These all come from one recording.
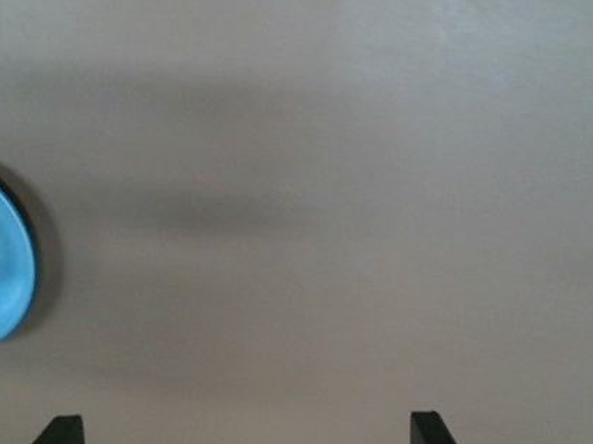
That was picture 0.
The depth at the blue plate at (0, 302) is 52.9 cm.
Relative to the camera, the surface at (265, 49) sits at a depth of 44.7 cm.
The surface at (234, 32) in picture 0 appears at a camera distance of 44.5 cm.
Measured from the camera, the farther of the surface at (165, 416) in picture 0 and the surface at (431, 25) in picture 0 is the surface at (165, 416) in picture 0.
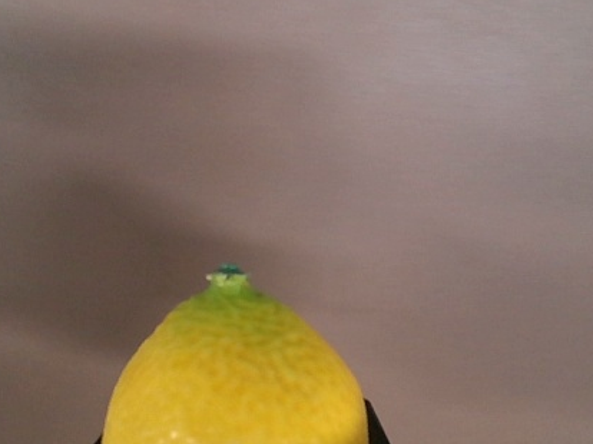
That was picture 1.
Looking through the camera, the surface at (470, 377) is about 27.8 cm away.
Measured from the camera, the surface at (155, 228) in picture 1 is 25.1 cm away.
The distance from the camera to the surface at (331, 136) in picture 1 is 24.1 cm.
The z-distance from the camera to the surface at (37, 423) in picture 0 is 57.7 cm.
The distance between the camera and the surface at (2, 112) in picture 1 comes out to 23.3 cm.
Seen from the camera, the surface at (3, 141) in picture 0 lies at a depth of 49.2 cm.
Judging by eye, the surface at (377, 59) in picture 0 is 44.2 cm from the camera.
